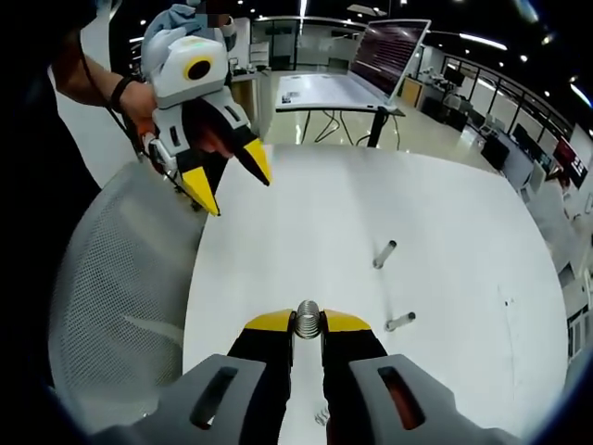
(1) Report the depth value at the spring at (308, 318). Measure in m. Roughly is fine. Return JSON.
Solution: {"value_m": 0.11}
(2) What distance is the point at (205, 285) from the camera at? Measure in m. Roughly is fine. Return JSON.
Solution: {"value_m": 0.25}
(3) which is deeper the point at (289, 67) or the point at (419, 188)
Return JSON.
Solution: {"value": "point at (289, 67)"}
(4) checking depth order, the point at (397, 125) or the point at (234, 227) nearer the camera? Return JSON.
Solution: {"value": "point at (234, 227)"}
